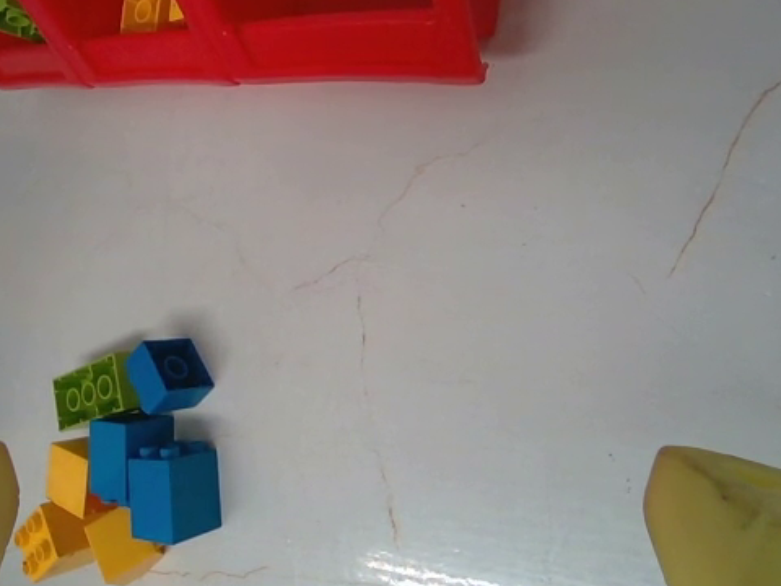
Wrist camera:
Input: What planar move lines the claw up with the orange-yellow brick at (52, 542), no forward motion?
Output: 14.8 cm to the left, 22.5 cm down
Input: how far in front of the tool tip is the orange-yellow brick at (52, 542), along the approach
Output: 16.3 cm
